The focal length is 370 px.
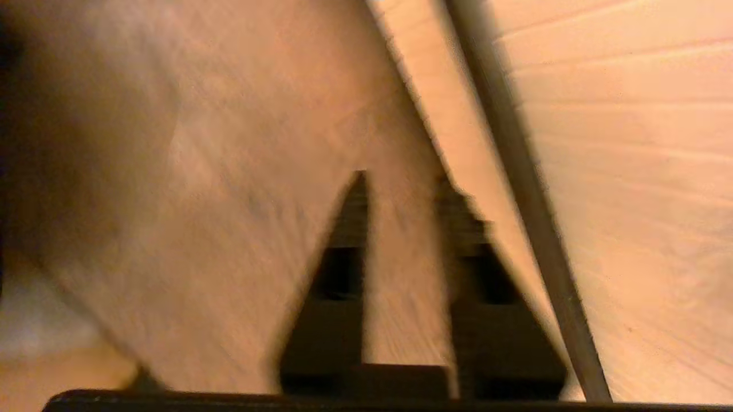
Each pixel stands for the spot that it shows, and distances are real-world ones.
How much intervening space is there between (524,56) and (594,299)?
0.19 metres

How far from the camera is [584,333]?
0.30 m

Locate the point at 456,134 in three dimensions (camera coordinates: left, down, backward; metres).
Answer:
(-0.079, -0.066, -0.328)

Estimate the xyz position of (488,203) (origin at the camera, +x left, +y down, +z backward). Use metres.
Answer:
(-0.113, -0.004, -0.347)

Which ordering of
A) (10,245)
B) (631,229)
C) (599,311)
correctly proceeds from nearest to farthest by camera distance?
(631,229)
(599,311)
(10,245)

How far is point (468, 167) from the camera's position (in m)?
0.35

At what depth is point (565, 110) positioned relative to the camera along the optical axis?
0.616ft

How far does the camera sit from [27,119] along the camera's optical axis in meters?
0.39

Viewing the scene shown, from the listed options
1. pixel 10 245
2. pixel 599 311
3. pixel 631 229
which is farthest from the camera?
pixel 10 245

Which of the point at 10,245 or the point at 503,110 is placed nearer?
the point at 503,110

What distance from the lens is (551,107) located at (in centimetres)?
19.6

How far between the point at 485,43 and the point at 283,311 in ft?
1.46

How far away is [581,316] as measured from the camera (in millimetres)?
296

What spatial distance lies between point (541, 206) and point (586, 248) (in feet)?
0.13

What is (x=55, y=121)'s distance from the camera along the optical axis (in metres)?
0.40

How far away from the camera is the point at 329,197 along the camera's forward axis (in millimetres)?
516

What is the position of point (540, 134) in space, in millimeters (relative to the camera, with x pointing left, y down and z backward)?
(-101, -43, -216)

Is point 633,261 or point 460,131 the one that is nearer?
point 633,261

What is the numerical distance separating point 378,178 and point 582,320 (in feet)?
1.02

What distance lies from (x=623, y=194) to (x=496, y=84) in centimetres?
9.1

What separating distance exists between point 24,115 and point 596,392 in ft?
2.10

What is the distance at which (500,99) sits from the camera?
0.726ft
